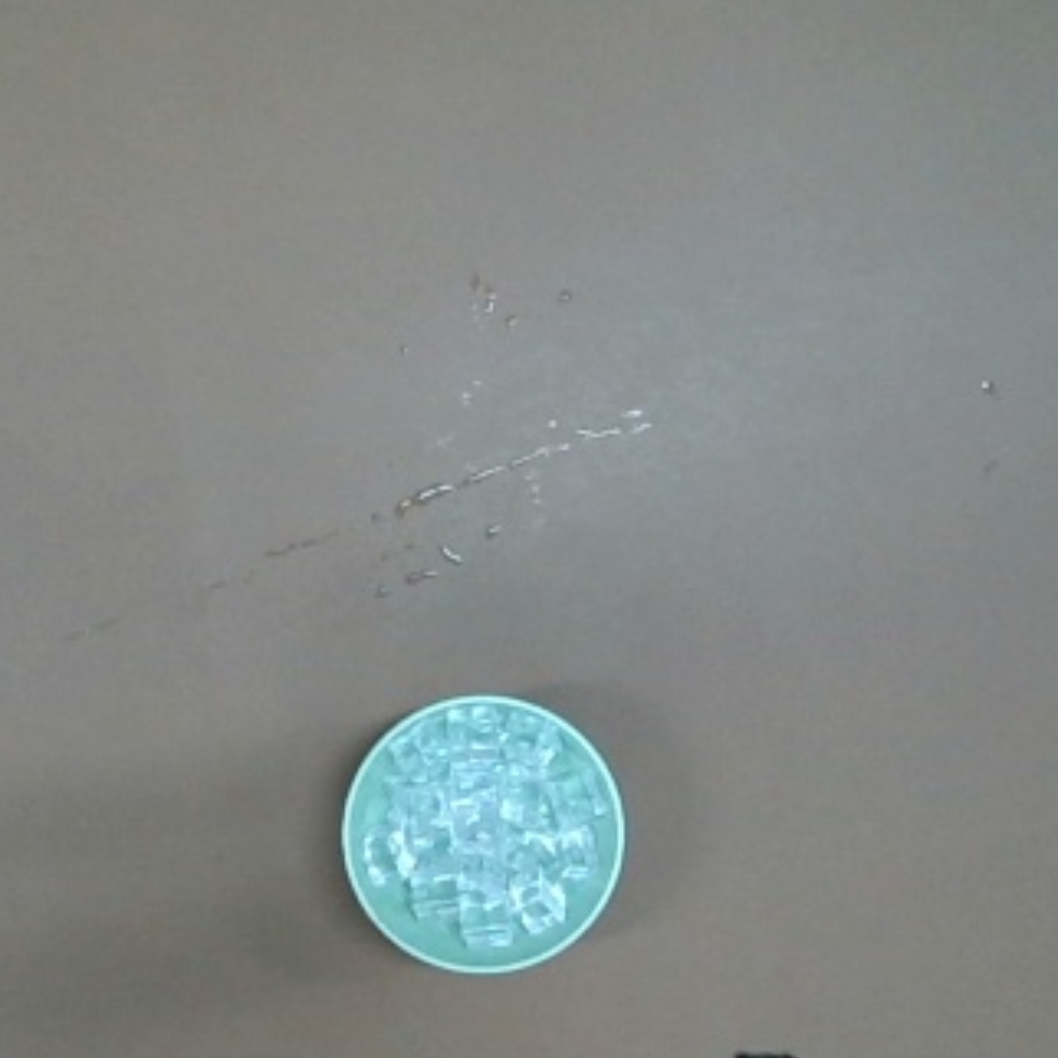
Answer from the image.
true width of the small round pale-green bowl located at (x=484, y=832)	13.5 cm
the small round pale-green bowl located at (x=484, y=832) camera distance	61.8 cm
